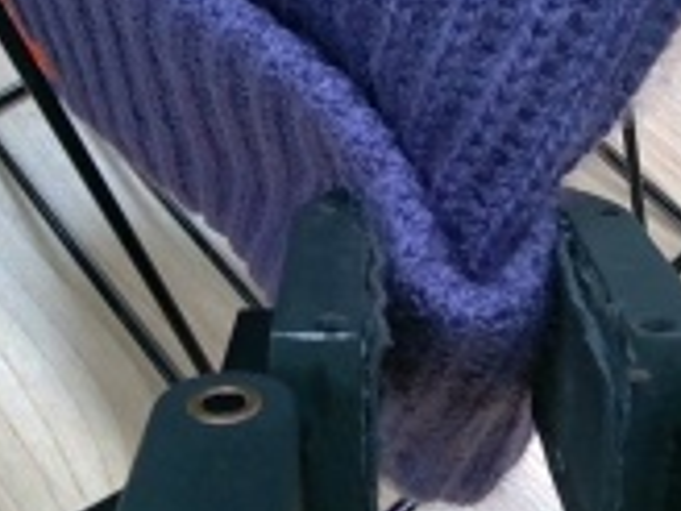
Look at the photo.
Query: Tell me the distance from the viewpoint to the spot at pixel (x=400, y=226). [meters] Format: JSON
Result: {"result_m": 0.080}
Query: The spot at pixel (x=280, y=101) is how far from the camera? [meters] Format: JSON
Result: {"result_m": 0.088}
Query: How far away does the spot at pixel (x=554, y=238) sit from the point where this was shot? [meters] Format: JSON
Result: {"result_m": 0.083}
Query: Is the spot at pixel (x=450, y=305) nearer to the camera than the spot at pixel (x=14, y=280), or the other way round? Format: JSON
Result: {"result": "spot at pixel (x=450, y=305)"}
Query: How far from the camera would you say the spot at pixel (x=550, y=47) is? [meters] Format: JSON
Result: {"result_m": 0.071}
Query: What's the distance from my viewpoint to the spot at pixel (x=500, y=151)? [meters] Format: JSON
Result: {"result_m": 0.076}
